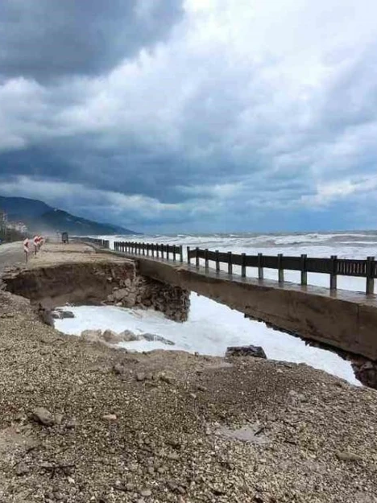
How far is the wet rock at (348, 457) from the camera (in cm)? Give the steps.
Endpoints: (335, 455), (361, 458)
Physical span: about 19.4 cm
Apparent span = sqrt((361 - 335)^2 + (458 - 455)^2) = 26 px
Focal length: about 470 px
Distance from the camera = focal length * physical span / apparent span = 470 * 19.4 / 26 = 350.7 cm
